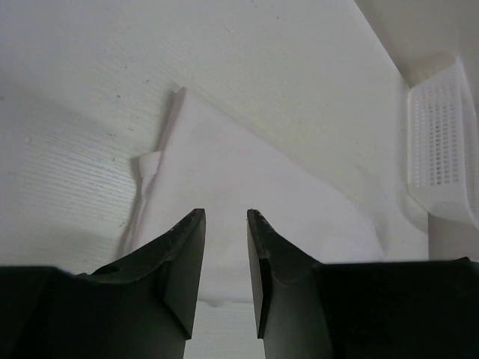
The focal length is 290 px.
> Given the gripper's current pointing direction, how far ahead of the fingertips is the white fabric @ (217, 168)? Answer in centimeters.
9.5 centimeters
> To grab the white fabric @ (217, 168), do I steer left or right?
Left
